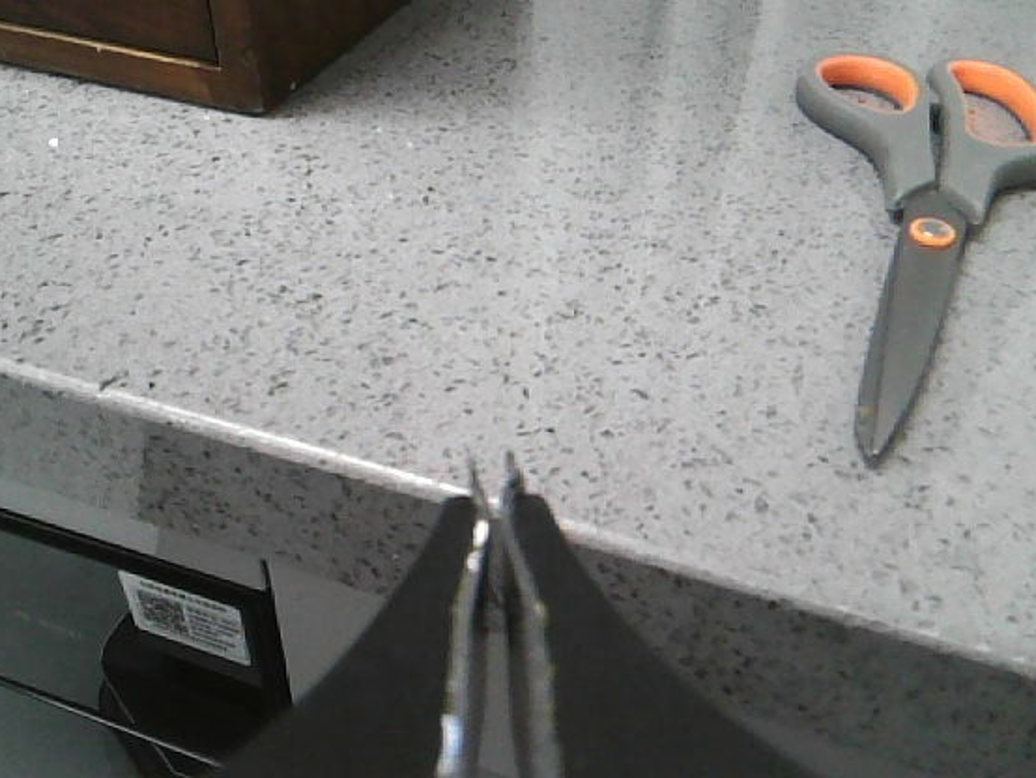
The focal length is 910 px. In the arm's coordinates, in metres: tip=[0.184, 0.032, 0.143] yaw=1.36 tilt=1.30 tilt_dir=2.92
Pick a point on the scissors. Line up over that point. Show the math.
Scissors: at (928, 199)
Where the gripper would land: (504, 736)
Offset right in the image: about 0.119 m
Offset up in the image: about 0.143 m
Image right, in the arm's axes = (cos(yaw), sin(yaw)) = (cos(1.36), sin(1.36)) = (0.209, 0.978)
Image up, in the arm's axes = (-sin(yaw), cos(yaw)) = (-0.978, 0.209)
Move = offset right * image right + offset up * image up = 0.119 * (0.209, 0.978) + 0.143 * (-0.978, 0.209) = (-0.115, 0.146) m
Target = tip + move = (0.184, 0.032) + (-0.115, 0.146) = (0.069, 0.178) m
Length of the move = sqrt((-0.115)^2 + 0.146^2) = 0.186 m
Already lined up (within 0.02 m)? 0.186 >= 0.02, so no
